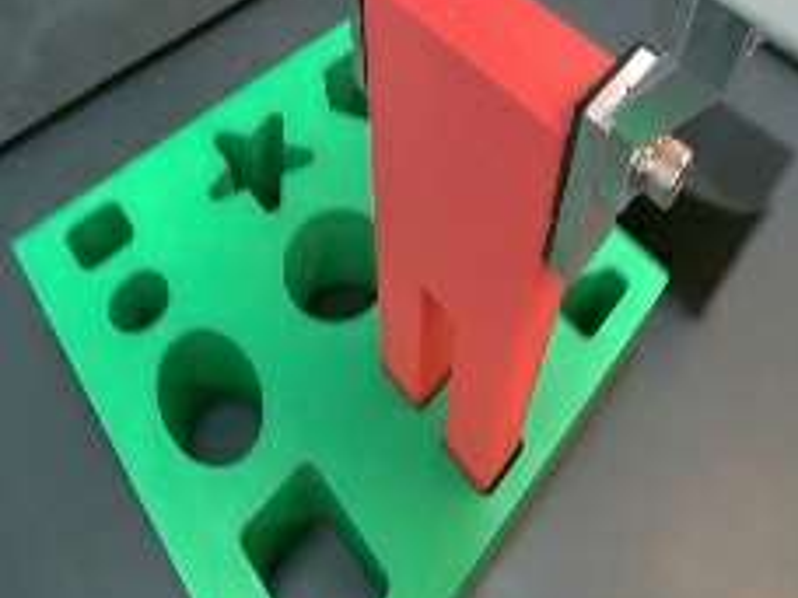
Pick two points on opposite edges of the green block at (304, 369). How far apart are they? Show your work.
Physical span ~ 23.5 cm
Opposite edges: (78, 203), (510, 520)
Span in the image = sqrt((510 - 78)**2 + (520 - 203)**2) = 536 px
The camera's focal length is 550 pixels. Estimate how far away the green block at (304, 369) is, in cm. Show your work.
Distance = focal length * physical span / span in the image = 550 * 23.5 / 536 = 24.1 cm
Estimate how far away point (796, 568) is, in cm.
25.8
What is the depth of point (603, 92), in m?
0.103
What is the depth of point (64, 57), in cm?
37.0
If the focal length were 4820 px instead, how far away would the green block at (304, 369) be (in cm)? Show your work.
Distance = focal length * physical span / span in the image = 4820 * 23.5 / 536 = 211.3 cm
